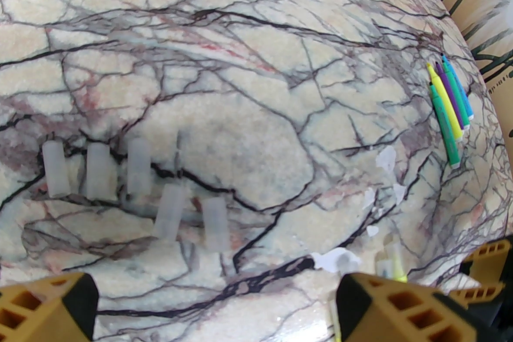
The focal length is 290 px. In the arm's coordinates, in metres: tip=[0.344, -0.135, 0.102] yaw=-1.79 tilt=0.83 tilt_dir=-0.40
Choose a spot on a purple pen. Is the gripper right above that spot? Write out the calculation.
Purple pen: pixel (441, 74)
Where the gripper would land: (175, 266)
Gap right in the image ≈ 0.379 m
Gap up in the image ≈ 0.224 m
Image right, in the arm's axes = (cos(yaw), sin(yaw)) = (cos(-1.79), sin(-1.79)) = (-0.217, -0.976)
Image up, in the arm's axes = (-sin(yaw), cos(yaw)) = (0.976, -0.217)
Move = gap right × image right + gap up × image up = 0.379 × (-0.217, -0.976) + 0.224 × (0.976, -0.217) = (0.136, -0.419) m
Target = tip + move = (0.344, -0.135) + (0.136, -0.419) = (0.480, -0.554) m
Length of the move = √(0.136² + (-0.419)²) = 0.441 m
Lined up (within 0.02 m)? 0.441 ≥ 0.02, so no
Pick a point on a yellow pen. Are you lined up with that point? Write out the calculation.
Yellow pen: pixel (457, 131)
Where the gripper would land: (175, 266)
Gap right in the image ≈ 0.369 m
Gap up in the image ≈ 0.129 m
Image right, in the arm's axes = (cos(yaw), sin(yaw)) = (cos(-1.79), sin(-1.79)) = (-0.217, -0.976)
Image up, in the arm's axes = (-sin(yaw), cos(yaw)) = (0.976, -0.217)
Move = gap right × image right + gap up × image up = 0.369 × (-0.217, -0.976) + 0.129 × (0.976, -0.217) = (0.046, -0.388) m
Target = tip + move = (0.344, -0.135) + (0.046, -0.388) = (0.390, -0.523) m
Length of the move = √(0.046² + (-0.388)²) = 0.391 m
Lined up (within 0.02 m)? 0.391 ≥ 0.02, so no
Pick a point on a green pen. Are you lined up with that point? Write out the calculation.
Green pen: pixel (437, 102)
Where the gripper would land: (175, 266)
Gap right in the image ≈ 0.332 m
Gap up in the image ≈ 0.167 m
Image right, in the arm's axes = (cos(yaw), sin(yaw)) = (cos(-1.79), sin(-1.79)) = (-0.217, -0.976)
Image up, in the arm's axes = (-sin(yaw), cos(yaw)) = (0.976, -0.217)
Move = gap right × image right + gap up × image up = 0.332 × (-0.217, -0.976) + 0.167 × (0.976, -0.217) = (0.091, -0.360) m
Target = tip + move = (0.344, -0.135) + (0.091, -0.360) = (0.435, -0.495) m
Length of the move = √(0.091² + (-0.360)²) = 0.371 m
Lined up (within 0.02 m)? 0.371 ≥ 0.02, so no
